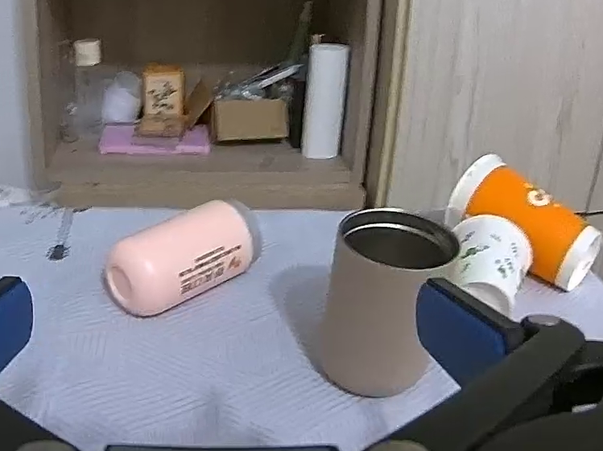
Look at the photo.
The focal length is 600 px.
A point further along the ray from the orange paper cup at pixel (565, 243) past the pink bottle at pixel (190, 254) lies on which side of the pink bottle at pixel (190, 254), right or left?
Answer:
Left
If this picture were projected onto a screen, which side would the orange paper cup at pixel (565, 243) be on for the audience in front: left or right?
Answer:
Right
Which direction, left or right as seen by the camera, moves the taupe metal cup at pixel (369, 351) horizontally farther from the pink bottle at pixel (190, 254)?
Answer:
Right
